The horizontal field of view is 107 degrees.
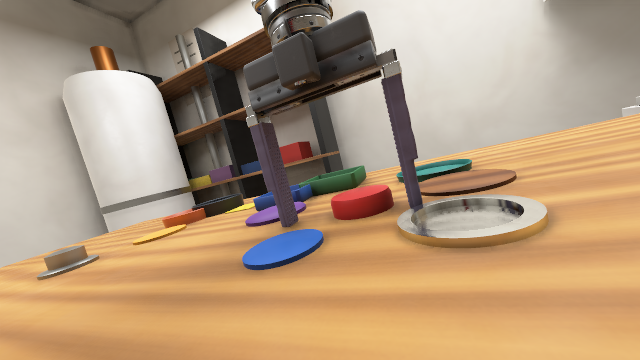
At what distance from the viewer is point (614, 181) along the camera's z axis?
0.167 m

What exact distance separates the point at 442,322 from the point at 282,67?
0.204 m

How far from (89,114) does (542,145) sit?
2269 mm

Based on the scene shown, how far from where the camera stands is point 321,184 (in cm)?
44.1

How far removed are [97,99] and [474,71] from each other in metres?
2.437

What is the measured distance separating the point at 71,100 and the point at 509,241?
235.5 cm

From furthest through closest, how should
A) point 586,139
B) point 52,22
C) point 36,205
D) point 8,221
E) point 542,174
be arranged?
point 52,22, point 36,205, point 8,221, point 586,139, point 542,174

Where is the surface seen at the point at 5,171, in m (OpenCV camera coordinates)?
(-1.909, -0.052, 1.442)

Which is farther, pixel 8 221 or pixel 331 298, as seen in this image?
pixel 8 221

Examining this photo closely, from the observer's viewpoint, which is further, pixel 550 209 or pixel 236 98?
pixel 236 98

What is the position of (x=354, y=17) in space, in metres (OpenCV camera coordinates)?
(0.029, -0.134, 0.196)

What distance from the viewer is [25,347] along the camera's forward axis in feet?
0.484

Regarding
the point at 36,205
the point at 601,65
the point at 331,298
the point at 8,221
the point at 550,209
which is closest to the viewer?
the point at 331,298

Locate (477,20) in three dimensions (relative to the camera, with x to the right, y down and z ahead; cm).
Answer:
(93.5, -94.6, 140.9)

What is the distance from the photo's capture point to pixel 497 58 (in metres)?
1.408

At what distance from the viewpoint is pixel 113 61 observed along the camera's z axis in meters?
1.827

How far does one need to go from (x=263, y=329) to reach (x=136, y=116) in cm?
210.1

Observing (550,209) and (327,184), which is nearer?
(550,209)

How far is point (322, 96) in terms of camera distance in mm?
256

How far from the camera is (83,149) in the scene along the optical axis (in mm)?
1635

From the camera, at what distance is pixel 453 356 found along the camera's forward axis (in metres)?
0.071

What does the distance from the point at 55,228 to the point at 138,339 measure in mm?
2233

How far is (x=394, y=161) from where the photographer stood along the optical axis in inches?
67.27
